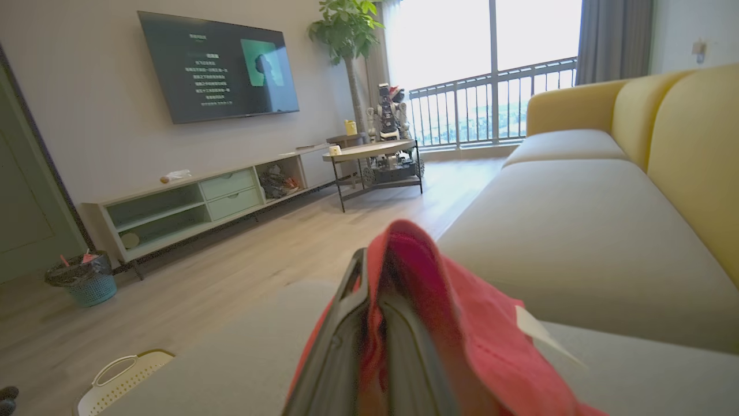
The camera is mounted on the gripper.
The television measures 0.75 m across.
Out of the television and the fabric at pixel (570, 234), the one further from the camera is the television.
